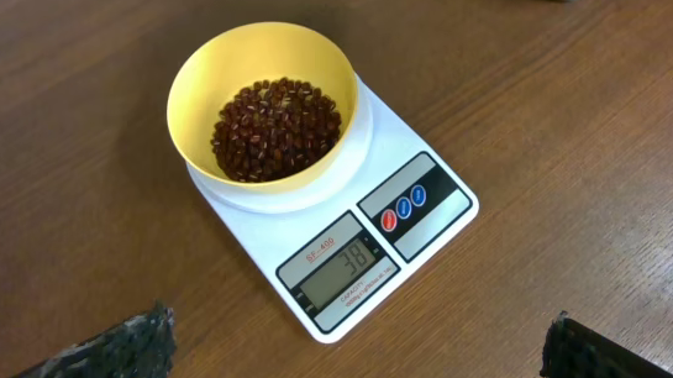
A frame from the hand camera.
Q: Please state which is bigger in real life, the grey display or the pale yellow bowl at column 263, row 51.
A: The pale yellow bowl
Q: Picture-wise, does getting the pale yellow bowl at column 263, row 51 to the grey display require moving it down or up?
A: Down
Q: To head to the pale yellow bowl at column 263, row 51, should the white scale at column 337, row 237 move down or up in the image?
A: Up
